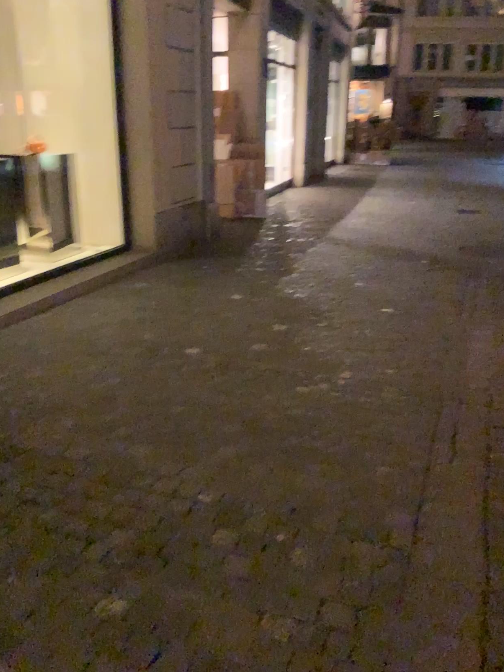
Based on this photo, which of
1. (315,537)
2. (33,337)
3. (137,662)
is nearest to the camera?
(137,662)

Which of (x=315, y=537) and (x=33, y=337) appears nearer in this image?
(x=315, y=537)

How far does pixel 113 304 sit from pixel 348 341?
177 centimetres

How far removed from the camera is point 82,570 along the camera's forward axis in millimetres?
2081

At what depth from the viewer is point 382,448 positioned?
2.91 meters

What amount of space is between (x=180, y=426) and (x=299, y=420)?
573mm

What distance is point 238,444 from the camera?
2898 mm

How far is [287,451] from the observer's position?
286 centimetres

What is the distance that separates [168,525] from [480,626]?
106 cm

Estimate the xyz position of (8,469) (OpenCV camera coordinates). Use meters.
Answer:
(-0.97, 0.53, 2.63)

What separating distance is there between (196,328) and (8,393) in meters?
1.39

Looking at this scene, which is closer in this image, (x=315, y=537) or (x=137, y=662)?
(x=137, y=662)

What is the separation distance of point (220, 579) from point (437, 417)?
1578 millimetres

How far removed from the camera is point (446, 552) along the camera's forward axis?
2.22 metres

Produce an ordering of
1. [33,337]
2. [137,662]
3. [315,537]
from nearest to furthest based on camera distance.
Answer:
[137,662], [315,537], [33,337]

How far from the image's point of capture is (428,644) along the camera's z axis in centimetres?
184

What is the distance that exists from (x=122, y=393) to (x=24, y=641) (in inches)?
64.8

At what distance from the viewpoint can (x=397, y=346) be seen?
4138 mm

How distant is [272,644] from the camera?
1.83m

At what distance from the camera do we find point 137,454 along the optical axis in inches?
110

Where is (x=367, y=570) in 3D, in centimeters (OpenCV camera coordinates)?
(38, 76, 213)

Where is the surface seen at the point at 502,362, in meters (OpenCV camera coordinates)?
(1.54, 0.16, 3.97)
